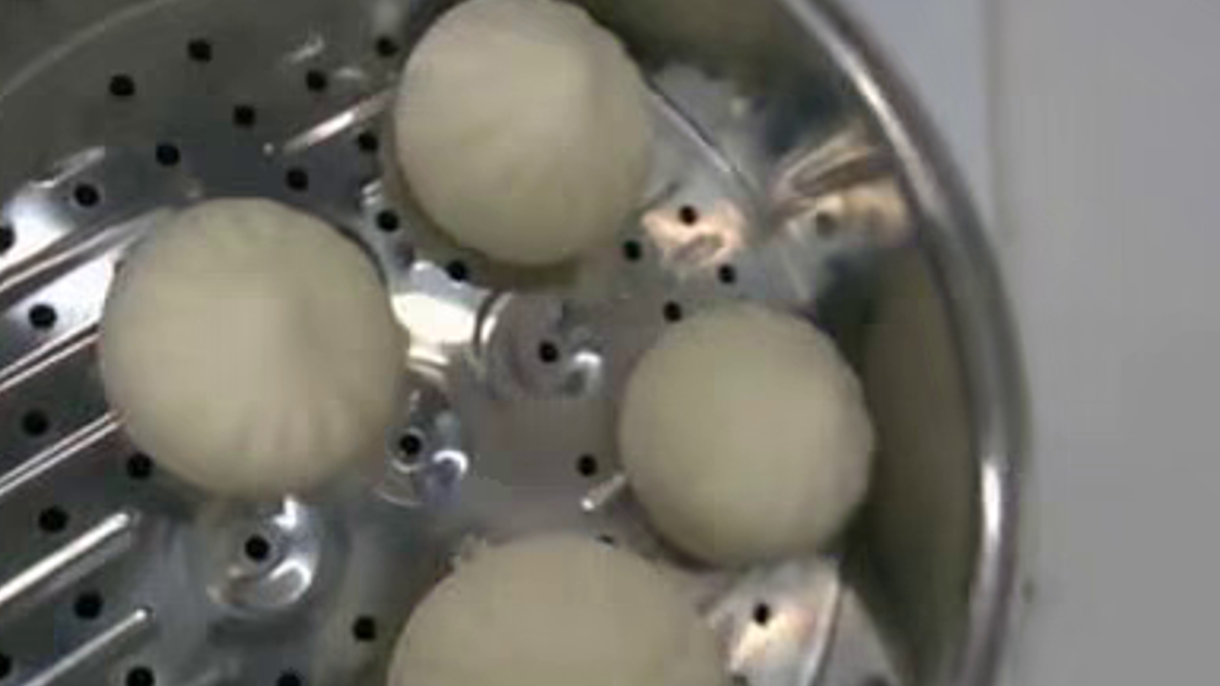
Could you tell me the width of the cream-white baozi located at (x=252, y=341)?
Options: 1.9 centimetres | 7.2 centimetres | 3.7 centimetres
7.2 centimetres
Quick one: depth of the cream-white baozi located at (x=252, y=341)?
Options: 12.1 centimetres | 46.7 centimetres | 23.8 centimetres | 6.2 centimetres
23.8 centimetres
